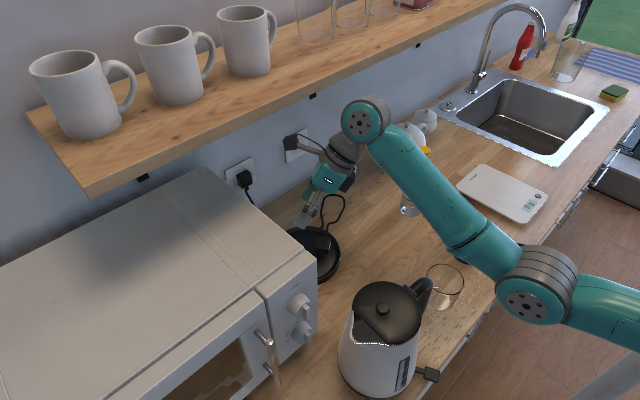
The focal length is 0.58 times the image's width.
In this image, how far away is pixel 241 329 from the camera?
57.5 centimetres

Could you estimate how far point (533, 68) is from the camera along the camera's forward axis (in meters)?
1.742

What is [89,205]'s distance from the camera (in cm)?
72.7

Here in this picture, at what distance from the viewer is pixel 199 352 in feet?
1.721

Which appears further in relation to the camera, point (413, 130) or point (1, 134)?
point (413, 130)

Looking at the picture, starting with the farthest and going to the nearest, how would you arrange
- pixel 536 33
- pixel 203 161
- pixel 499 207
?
pixel 536 33, pixel 499 207, pixel 203 161

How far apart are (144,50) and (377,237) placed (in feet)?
2.316

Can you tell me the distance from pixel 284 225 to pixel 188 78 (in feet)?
1.828

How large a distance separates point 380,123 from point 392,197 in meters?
0.537

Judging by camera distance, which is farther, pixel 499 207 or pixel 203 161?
pixel 499 207

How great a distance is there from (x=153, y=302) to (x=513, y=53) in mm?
1971

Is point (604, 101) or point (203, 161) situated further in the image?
point (604, 101)

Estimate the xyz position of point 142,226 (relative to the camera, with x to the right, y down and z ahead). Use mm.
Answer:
(-324, 48, 688)

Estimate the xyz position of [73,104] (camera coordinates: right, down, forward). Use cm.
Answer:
(-31.3, -12.1, 47.9)

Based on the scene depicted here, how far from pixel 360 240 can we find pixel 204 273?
49.5cm

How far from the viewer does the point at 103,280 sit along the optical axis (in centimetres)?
60.5

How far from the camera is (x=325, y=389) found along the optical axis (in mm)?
740

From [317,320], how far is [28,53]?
66.3 cm

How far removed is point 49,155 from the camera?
2.076ft

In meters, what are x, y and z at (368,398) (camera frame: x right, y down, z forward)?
(0.093, 0.380, 0.722)

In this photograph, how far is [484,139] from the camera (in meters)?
1.340

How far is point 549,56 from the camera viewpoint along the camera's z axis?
183.4 cm

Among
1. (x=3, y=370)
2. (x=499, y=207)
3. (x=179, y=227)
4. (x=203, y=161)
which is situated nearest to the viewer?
(x=3, y=370)
